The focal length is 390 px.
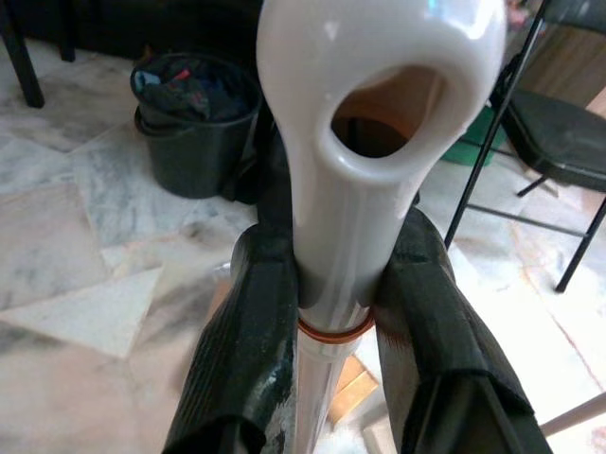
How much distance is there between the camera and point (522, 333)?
101.9cm

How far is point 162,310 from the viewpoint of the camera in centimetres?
81.1

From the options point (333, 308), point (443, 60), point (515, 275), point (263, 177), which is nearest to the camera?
point (443, 60)

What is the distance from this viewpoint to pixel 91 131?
1.042m

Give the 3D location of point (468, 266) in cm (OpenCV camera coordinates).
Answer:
(46.9, 12.0, 112.3)

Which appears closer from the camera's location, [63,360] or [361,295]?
[361,295]

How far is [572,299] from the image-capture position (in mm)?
1155

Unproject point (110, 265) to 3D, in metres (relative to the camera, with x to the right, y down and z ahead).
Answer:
(-0.429, 0.088, 0.840)

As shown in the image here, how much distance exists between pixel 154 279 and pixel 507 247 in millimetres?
1044

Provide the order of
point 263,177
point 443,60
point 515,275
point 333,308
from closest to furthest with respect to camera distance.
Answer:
1. point 443,60
2. point 333,308
3. point 263,177
4. point 515,275

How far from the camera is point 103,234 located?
2.877 ft

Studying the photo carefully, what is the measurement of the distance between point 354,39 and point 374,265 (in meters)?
0.041

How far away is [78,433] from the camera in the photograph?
25.67 inches

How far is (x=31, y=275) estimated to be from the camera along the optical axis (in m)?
0.787

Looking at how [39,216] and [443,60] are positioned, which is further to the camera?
[39,216]

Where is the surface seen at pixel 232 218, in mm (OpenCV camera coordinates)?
(-192, -18, 998)

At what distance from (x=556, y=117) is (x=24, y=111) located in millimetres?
1393

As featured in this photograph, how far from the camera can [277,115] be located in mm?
68

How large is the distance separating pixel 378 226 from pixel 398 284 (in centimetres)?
1.4

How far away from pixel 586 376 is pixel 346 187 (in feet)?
4.036

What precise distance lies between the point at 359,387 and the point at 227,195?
565mm

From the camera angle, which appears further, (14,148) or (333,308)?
(14,148)

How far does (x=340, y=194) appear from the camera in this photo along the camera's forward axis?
0.063 metres
